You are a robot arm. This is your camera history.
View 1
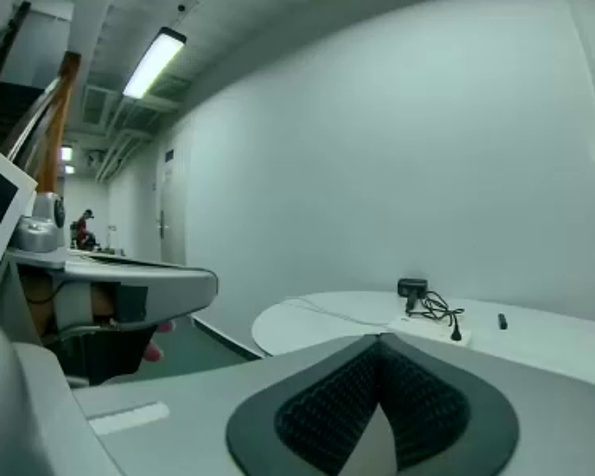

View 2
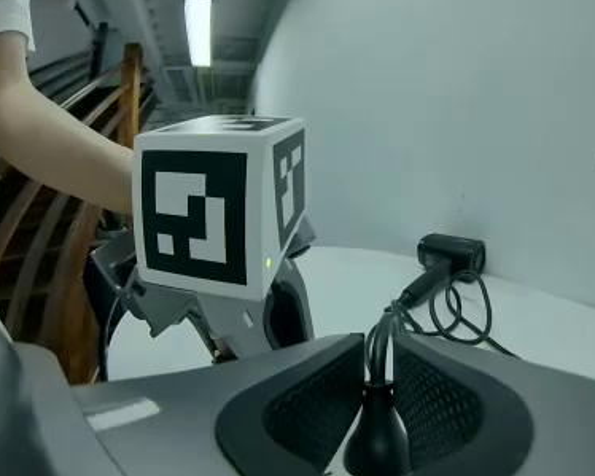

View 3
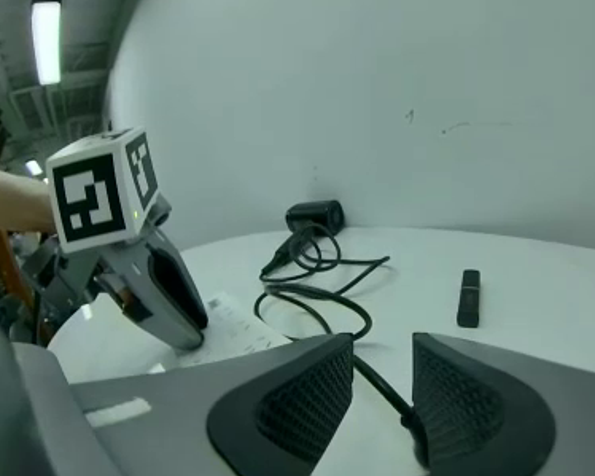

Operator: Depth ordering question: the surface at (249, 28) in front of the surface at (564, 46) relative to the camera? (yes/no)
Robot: no
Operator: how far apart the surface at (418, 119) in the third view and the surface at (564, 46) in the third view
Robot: about 10.0 inches
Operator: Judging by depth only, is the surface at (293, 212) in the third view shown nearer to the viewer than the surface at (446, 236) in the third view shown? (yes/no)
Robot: no
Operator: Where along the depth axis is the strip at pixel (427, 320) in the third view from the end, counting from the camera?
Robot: about 25.1 inches
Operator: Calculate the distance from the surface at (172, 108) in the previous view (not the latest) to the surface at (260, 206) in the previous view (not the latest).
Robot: about 196.0 inches
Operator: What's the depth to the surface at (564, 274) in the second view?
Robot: about 7.9 inches
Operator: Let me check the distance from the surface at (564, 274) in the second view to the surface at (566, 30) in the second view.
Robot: about 14.1 inches
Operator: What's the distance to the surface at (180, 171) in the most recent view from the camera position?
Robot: about 43.6 inches
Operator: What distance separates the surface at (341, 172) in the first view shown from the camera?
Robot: about 44.9 inches
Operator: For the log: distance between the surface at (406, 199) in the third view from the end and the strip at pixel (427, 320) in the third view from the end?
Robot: about 19.8 inches
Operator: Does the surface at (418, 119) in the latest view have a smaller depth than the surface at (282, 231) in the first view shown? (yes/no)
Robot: yes
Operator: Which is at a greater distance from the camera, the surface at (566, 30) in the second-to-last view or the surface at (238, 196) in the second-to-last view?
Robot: the surface at (566, 30) in the second-to-last view
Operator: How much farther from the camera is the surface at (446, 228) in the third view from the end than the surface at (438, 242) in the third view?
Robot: 18.1 inches
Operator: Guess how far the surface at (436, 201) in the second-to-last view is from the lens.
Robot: about 16.8 inches
